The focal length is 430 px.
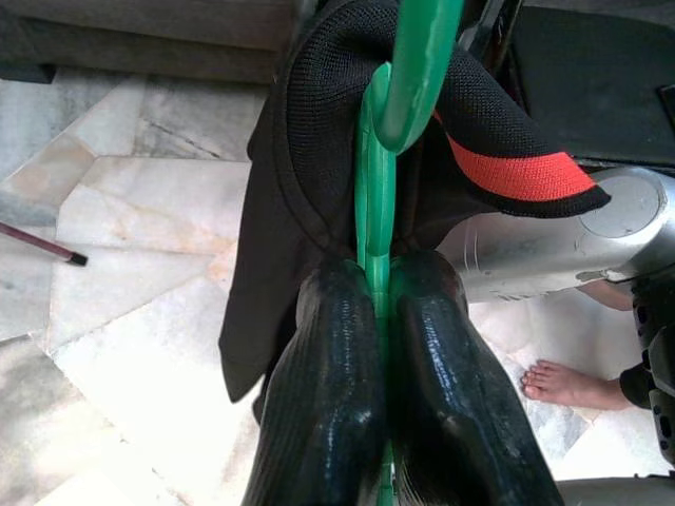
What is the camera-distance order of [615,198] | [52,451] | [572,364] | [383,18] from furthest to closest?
[572,364]
[52,451]
[615,198]
[383,18]

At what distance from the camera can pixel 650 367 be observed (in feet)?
0.926

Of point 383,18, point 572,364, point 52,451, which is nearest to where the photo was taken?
point 383,18

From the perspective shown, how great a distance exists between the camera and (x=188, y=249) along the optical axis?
0.941 meters

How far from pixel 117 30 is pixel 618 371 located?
1304mm

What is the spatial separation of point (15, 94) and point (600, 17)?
1323 millimetres

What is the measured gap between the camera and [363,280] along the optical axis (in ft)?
0.260

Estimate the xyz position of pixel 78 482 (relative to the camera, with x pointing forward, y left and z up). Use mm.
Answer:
(751, 471, -411)

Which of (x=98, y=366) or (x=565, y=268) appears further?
(x=98, y=366)

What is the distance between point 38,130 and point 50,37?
220 mm

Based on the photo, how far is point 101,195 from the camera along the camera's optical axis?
965mm

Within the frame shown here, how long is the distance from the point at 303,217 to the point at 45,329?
0.942 m

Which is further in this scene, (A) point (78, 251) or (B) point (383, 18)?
(A) point (78, 251)

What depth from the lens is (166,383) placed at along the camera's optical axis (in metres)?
0.830

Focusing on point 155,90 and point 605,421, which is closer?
point 605,421

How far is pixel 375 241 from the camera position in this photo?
8.4 cm

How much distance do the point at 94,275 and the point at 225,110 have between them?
515 millimetres

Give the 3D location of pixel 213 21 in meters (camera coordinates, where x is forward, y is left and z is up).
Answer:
(0.856, 0.262, 0.466)

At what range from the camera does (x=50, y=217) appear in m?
0.931

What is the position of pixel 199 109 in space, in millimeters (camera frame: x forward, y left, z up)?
(1091, 368, 367)

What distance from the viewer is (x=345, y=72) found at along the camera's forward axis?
3.70 inches

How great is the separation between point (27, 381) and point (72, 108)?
0.651 meters

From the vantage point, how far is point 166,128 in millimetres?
1055
